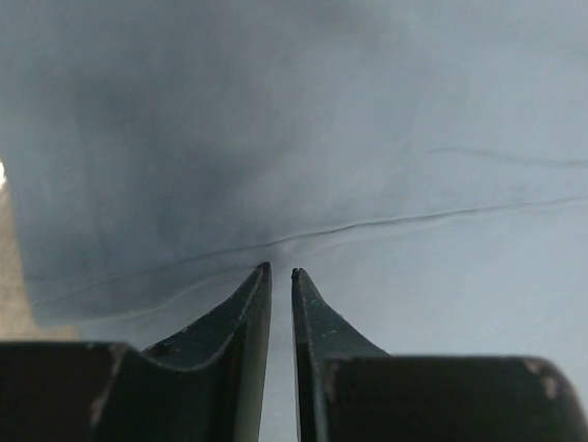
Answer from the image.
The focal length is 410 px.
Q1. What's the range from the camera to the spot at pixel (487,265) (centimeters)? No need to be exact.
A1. Approximately 24 centimeters.

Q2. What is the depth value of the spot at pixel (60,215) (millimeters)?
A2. Approximately 127 millimeters.

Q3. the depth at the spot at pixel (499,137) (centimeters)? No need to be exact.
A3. Approximately 20 centimeters.

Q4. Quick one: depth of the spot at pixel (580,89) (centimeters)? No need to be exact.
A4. Approximately 21 centimeters.

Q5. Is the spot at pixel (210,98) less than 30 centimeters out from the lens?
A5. Yes.

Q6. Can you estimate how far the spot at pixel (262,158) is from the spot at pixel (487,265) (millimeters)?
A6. Approximately 160 millimeters.

